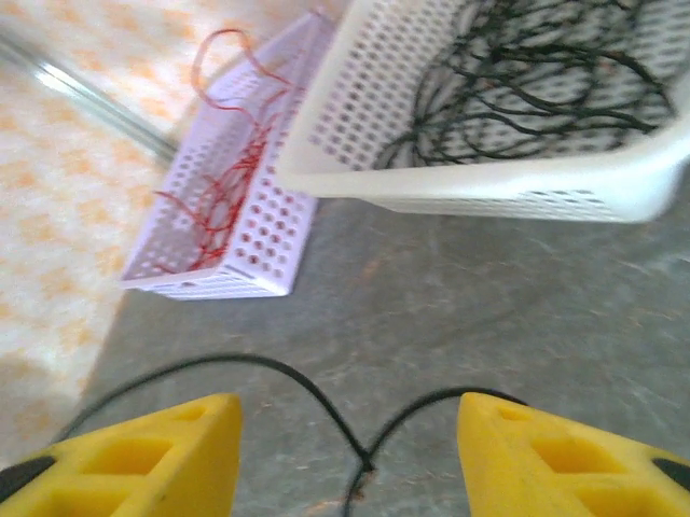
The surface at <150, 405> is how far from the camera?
504 mm

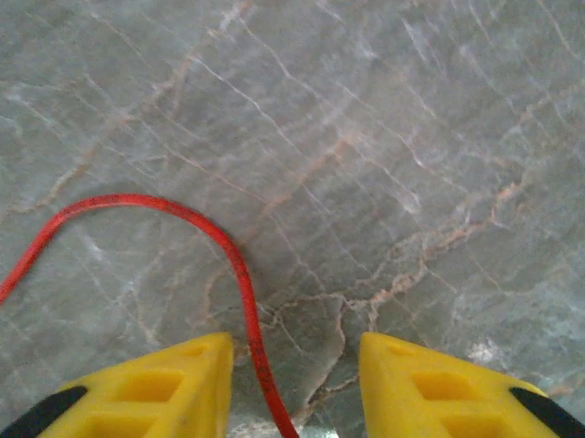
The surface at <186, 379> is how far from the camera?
67 mm

